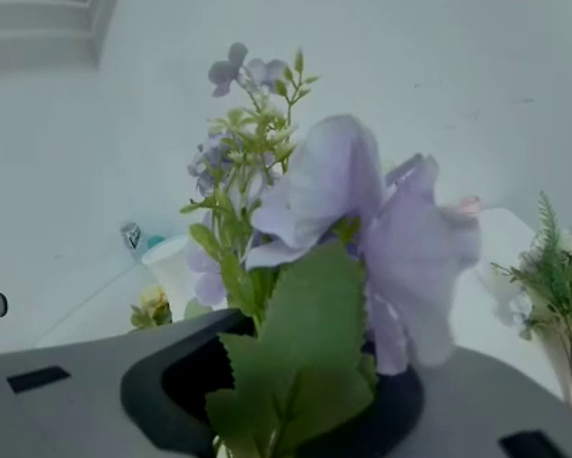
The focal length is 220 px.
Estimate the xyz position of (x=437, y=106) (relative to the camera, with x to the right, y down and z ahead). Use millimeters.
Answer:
(335, -256, 372)

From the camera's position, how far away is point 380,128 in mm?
435

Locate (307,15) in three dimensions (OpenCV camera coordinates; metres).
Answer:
(0.054, -0.474, 0.350)

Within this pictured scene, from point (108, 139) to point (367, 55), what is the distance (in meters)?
0.927

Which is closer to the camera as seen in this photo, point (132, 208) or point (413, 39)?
point (413, 39)

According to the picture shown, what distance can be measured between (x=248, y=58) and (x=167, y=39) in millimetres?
304

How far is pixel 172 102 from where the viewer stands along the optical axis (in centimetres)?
55.0

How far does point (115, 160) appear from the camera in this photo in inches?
27.06

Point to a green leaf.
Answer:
[298,366]

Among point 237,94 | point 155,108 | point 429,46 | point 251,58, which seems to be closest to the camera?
point 429,46

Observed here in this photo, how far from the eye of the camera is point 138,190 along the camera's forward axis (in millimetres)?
777

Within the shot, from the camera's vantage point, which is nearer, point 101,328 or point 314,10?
point 314,10

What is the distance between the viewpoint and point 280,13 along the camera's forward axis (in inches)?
14.23

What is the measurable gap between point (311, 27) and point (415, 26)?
0.228m

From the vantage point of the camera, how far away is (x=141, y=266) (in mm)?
744

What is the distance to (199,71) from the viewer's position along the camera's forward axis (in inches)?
18.94

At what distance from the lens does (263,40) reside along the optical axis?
405 mm

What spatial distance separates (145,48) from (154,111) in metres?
0.221
